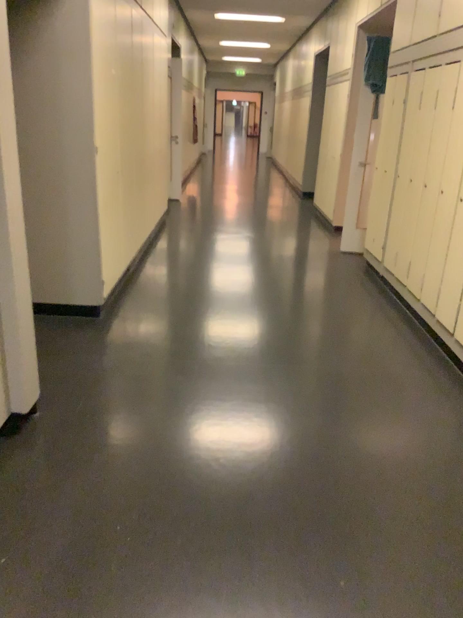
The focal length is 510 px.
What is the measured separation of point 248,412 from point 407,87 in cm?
306

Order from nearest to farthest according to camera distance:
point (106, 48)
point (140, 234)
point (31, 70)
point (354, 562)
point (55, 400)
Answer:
point (354, 562) → point (55, 400) → point (31, 70) → point (106, 48) → point (140, 234)

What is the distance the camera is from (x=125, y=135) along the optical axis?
4141 millimetres

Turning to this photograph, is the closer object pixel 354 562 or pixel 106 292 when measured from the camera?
pixel 354 562

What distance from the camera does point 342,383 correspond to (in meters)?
2.89

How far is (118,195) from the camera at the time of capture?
4035 millimetres

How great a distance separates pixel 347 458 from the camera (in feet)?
7.40

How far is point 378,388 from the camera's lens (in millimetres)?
2859

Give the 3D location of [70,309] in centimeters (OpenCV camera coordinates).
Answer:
(-113, 5, 363)

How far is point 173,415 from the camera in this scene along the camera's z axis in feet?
8.30

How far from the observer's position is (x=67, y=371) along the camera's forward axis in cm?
287

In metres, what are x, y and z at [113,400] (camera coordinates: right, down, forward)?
(-0.60, 0.50, 2.62)

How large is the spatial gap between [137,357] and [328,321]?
1.45 m

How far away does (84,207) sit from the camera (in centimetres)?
338

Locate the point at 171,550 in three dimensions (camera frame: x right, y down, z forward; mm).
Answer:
(-200, 836, 1736)

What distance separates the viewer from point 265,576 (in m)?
1.66

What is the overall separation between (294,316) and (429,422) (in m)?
1.46

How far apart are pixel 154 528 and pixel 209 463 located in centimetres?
42

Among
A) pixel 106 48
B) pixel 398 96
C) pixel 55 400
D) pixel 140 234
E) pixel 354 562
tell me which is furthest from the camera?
pixel 140 234

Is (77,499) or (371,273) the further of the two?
(371,273)

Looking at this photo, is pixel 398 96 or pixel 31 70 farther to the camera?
pixel 398 96

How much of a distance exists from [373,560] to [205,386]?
131 centimetres

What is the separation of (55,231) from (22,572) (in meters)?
2.34
